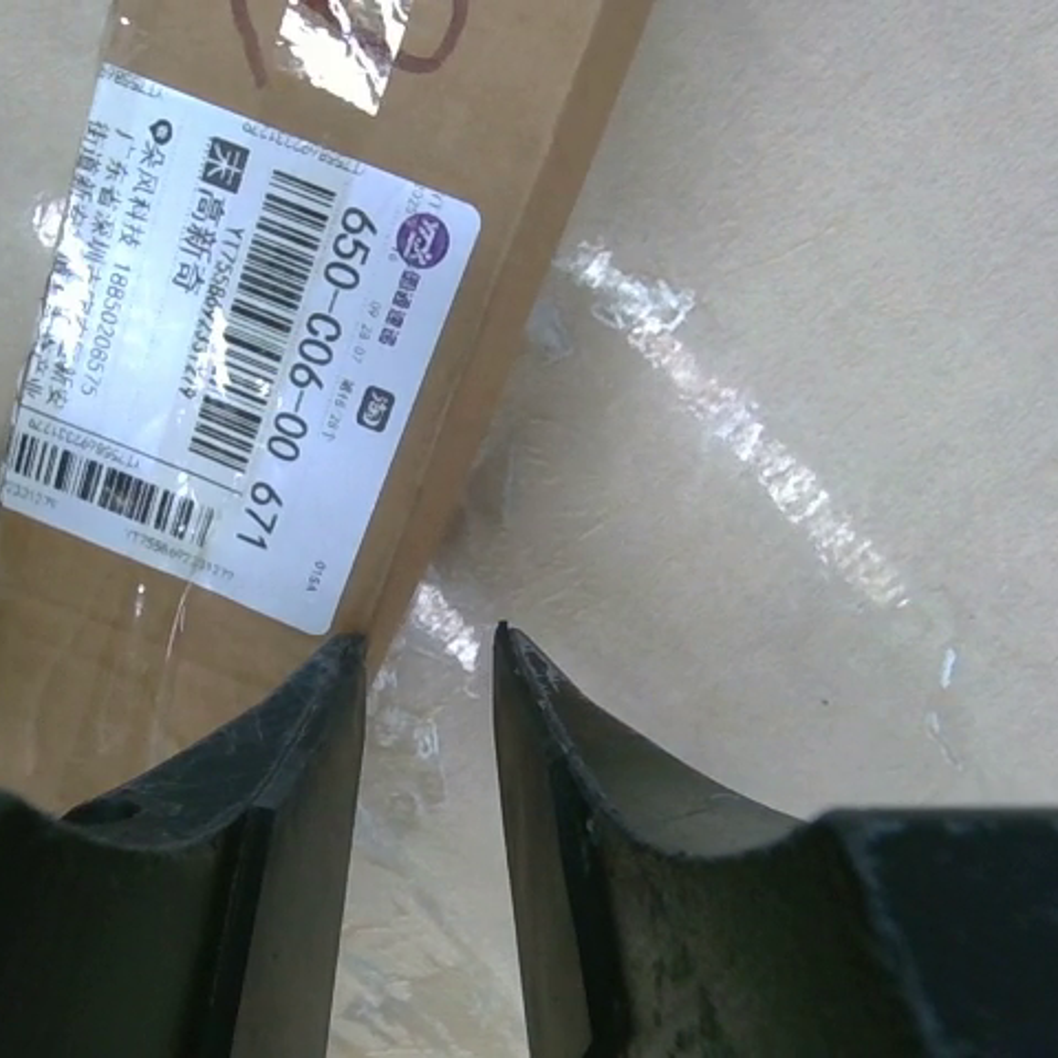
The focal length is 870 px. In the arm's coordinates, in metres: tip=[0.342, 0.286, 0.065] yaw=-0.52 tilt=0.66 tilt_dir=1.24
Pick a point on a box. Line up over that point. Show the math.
Box: pixel (325, 188)
Going straight down, the gripper lands at: (459, 554)
Error right in the picture ≈ -0.013 m
Error up in the picture ≈ 0.073 m
Picture right, in the arm's axes = (cos(yaw), sin(yaw)) = (cos(-0.52), sin(-0.52)) = (0.868, -0.497)
Picture up, in the arm's axes = (-sin(yaw), cos(yaw)) = (0.497, 0.868)
Move = error right × picture right + error up × picture up = -0.013 × (0.868, -0.497) + 0.073 × (0.497, 0.868) = (0.025, 0.070) m
New position = tip + move = (0.342, 0.286) + (0.025, 0.070) = (0.367, 0.356) m
Distance to move = √(0.025² + 0.070²) = 0.074 m
Lined up to begin with (within 0.02 m)? 0.074 ≥ 0.02, so no
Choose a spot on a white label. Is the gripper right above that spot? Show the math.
White label: pixel (250, 292)
Going straight down, the gripper lands at: (459, 554)
Error right in the picture ≈ -0.026 m
Error up in the picture ≈ 0.059 m
Picture right, in the arm's axes = (cos(yaw), sin(yaw)) = (cos(-0.52), sin(-0.52)) = (0.868, -0.497)
Picture up, in the arm's axes = (-sin(yaw), cos(yaw)) = (0.497, 0.868)
Move = error right × picture right + error up × picture up = -0.026 × (0.868, -0.497) + 0.059 × (0.497, 0.868) = (0.007, 0.064) m
New position = tip + move = (0.342, 0.286) + (0.007, 0.064) = (0.349, 0.350) m
Distance to move = √(0.007² + 0.064²) = 0.064 m
Lined up (within 0.02 m)? 0.064 ≥ 0.02, so no
